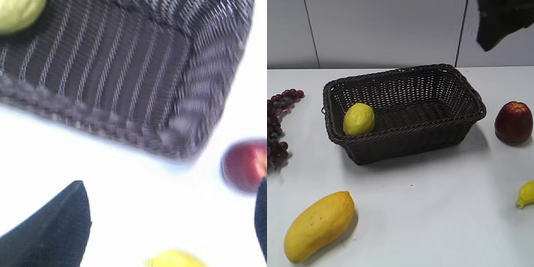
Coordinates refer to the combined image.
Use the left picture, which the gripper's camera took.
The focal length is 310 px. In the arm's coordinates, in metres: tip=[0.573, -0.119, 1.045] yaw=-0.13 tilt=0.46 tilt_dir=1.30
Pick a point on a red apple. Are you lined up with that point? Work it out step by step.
Red apple: pixel (254, 164)
Where the gripper would land: (155, 167)
Offset right in the image ~ 0.103 m
Offset up in the image ~ 0.006 m
Image right, in the arm's axes = (cos(yaw), sin(yaw)) = (cos(-0.13), sin(-0.13)) = (0.992, -0.130)
Image up, in the arm's axes = (-sin(yaw), cos(yaw)) = (0.130, 0.992)
Move = offset right * image right + offset up * image up = 0.103 * (0.992, -0.130) + 0.006 * (0.130, 0.992) = (0.103, -0.007) m
Goal = tip + move = (0.573, -0.119) + (0.103, -0.007) = (0.676, -0.126) m
Length of the move = sqrt(0.103**2 + (-0.007)**2) = 0.103 m
Lined up (within 0.02 m)? 0.103 >= 0.02, so no
